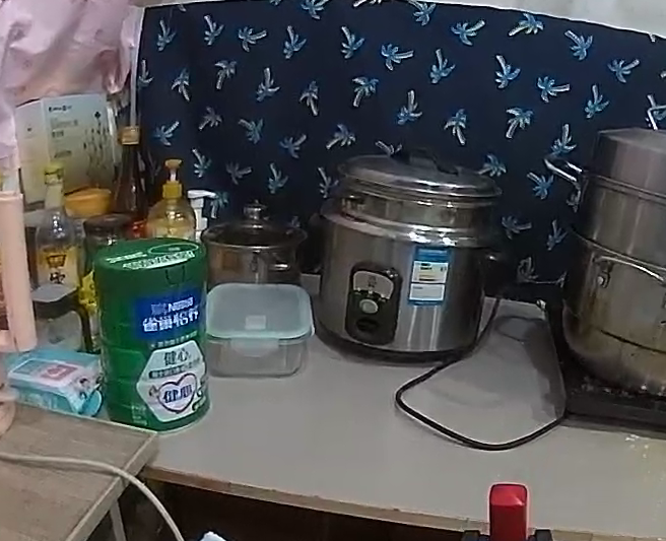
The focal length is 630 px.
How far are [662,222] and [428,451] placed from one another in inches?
14.69

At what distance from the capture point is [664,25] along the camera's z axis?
38.91 inches

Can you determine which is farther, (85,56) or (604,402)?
(85,56)

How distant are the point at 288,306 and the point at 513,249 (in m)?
0.444

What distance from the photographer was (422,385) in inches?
31.32

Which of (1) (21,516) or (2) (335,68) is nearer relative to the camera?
(1) (21,516)

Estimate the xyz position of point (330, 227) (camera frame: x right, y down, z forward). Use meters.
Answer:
(-0.005, -0.058, 0.859)

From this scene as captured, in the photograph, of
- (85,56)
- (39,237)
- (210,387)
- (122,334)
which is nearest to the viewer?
(122,334)

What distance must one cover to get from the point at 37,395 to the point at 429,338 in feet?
1.691

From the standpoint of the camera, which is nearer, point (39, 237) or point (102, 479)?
point (102, 479)

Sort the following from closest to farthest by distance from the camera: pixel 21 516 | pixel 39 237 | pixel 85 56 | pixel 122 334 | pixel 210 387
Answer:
pixel 21 516, pixel 122 334, pixel 210 387, pixel 39 237, pixel 85 56

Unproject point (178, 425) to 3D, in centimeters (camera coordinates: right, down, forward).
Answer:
(-17.7, 16.2, 66.4)

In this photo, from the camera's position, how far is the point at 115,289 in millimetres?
614

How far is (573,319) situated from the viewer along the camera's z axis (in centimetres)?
77.7

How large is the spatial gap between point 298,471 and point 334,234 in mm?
352

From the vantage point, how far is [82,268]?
896mm

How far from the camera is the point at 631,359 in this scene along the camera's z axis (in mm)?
698

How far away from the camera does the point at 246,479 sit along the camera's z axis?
0.587 meters

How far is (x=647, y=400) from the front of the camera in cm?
69.2

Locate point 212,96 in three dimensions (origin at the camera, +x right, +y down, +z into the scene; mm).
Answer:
(-235, -323, 1127)

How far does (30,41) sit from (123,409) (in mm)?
608

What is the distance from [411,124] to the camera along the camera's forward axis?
3.420 feet

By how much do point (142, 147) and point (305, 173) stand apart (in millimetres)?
330
